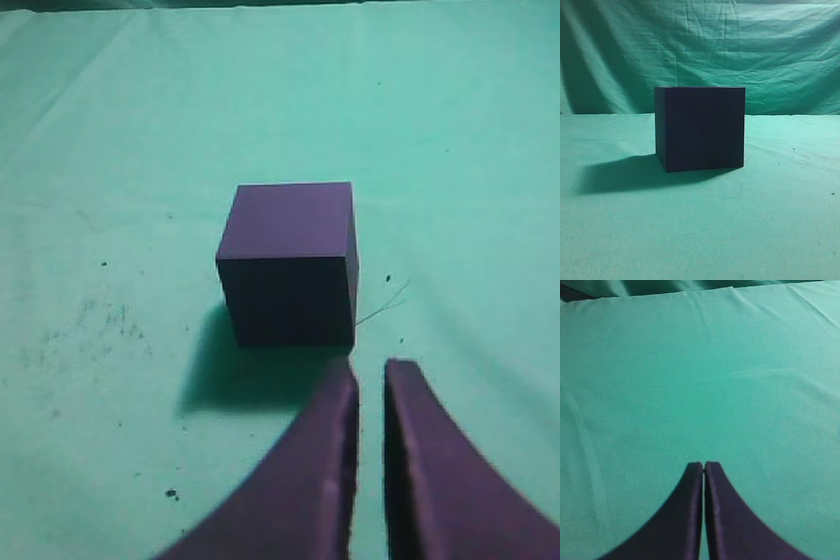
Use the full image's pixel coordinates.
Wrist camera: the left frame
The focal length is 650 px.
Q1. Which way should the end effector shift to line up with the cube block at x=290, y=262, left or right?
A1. left

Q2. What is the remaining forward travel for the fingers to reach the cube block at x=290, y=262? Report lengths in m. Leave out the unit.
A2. 0.136

